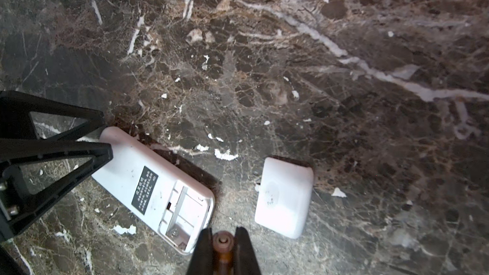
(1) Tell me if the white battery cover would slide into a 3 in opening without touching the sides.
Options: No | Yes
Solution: Yes
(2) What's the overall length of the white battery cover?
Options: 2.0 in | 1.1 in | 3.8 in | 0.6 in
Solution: 2.0 in
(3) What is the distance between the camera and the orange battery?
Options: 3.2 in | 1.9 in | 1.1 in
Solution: 3.2 in
